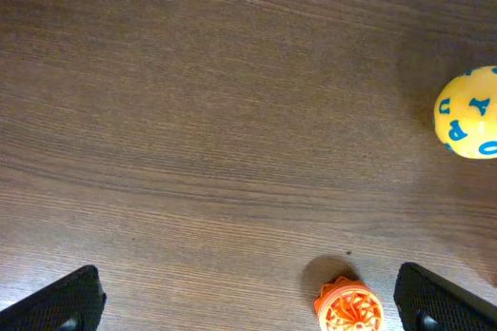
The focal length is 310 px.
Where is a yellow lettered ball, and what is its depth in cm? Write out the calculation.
Location: (489, 110)
Edges: (489, 66), (489, 157)
Span in pixels = 157 - 66 = 91 px
Real span ≈ 6.3 cm
Depth = focal length · real span / span in pixels = 310 · 6.3 / 91 = 21.5 cm
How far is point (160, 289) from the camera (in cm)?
26.2
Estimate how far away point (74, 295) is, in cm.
8.1
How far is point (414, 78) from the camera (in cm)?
25.8
